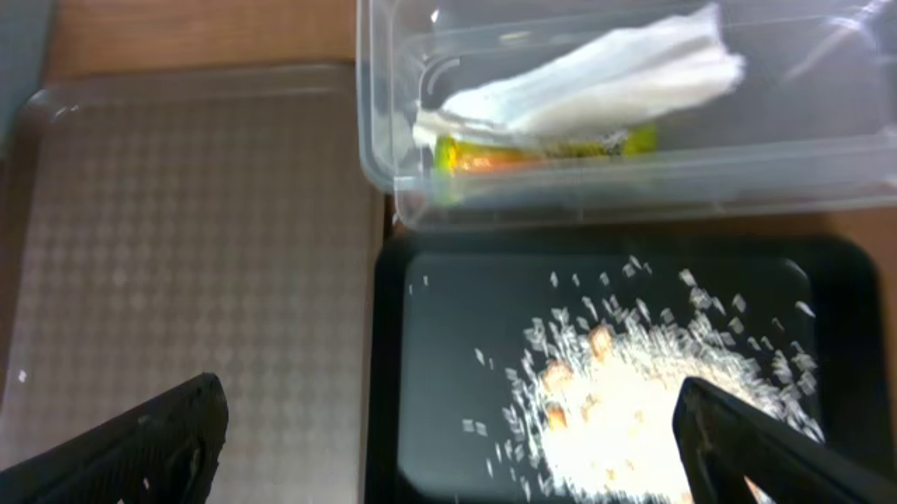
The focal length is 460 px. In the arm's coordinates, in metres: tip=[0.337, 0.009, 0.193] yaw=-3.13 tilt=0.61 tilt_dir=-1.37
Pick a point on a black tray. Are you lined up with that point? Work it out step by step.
Black tray: pixel (453, 315)
Where the gripper would land if lowered vertically: (487, 358)
Error right in the image: about -0.022 m
Error up in the image: about 0.027 m
Image right, in the arm's axes = (cos(yaw), sin(yaw)) = (cos(-3.13), sin(-3.13)) = (-1.000, -0.012)
Image up, in the arm's axes = (-sin(yaw), cos(yaw)) = (0.012, -1.000)
Move = error right * image right + error up * image up = -0.022 * (-1.000, -0.012) + 0.027 * (0.012, -1.000) = (0.022, -0.027) m
Goal = tip + move = (0.337, 0.009) + (0.022, -0.027) = (0.359, -0.018) m
Distance to move = sqrt(0.022^2 + (-0.027)^2) = 0.035 m
Lined up (within 0.02 m)? 0.035 >= 0.02, so no
